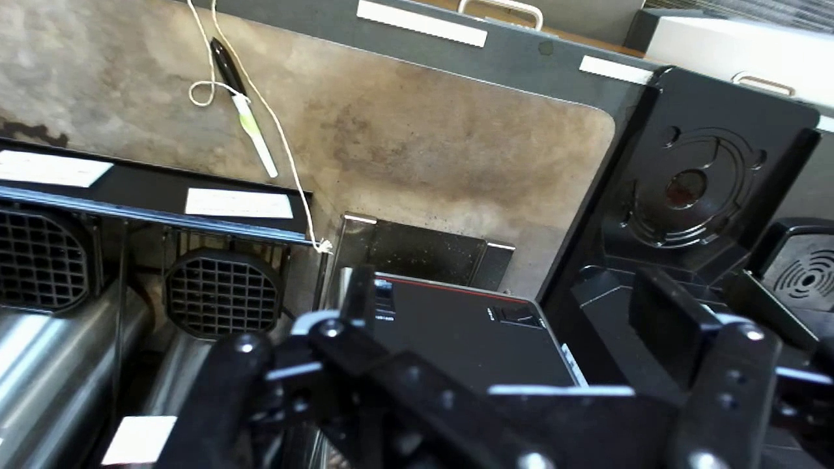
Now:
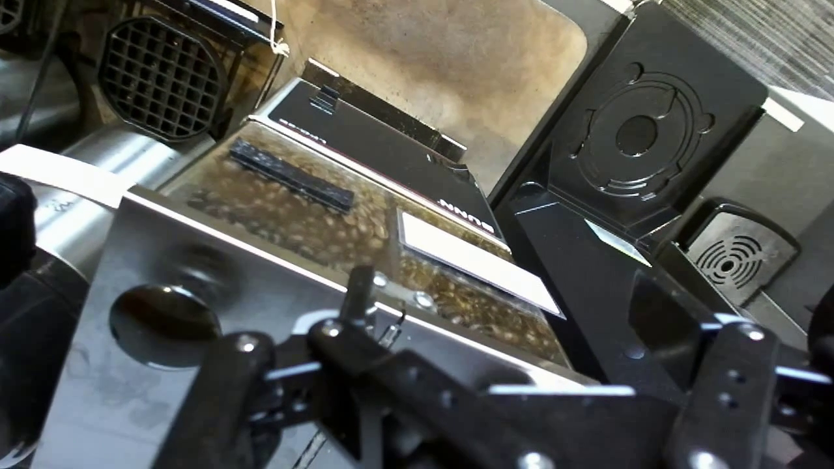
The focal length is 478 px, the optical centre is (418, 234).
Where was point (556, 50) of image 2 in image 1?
[584, 137]
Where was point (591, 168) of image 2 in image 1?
[644, 229]
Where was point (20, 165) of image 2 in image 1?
[134, 447]
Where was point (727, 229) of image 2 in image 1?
[801, 249]
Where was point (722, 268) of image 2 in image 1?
[803, 283]
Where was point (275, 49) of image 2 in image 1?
[318, 249]
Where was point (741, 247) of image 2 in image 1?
[821, 260]
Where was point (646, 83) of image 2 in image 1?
[685, 141]
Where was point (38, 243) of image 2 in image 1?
out of view
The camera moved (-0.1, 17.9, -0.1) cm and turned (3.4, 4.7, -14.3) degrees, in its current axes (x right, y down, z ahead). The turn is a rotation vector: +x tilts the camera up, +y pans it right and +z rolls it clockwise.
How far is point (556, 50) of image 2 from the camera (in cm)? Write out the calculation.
Same point in image 1: (584, 137)
Lens distortion: small
Corrected for the turn = (584, 137) rotated by (-3.4, -4.7, 14.3) degrees = (555, 206)
Parallax in y = 206 - 50 = 156 px
Pixels from centre = 206 - 234 = -28 px
Depth = (focal length * move down - pixels from centre * move ahead) / parallax = (478 * 17.9 - (-28) * (-0.1)) / 156 = (8556.2 - 2.8) / 156 = 8553.4 / 156 = 54.8 cm
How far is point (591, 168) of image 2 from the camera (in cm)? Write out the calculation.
Same point in image 1: (644, 229)
Lens distortion: small
Corrected for the turn = (644, 229) rotated by (-3.4, -4.7, 14.3) degrees = (590, 306)
Parallax in y = 306 - 168 = 138 px
Pixels from centre = 306 - 234 = 72 px
Depth = (focal length * move down - pixels from centre * move ahead) / parallax = (478 * 17.9 - 72 * (-0.1)) / 138 = (8556.2 - (-7.2)) / 138 = 8563.4 / 138 = 62.1 cm
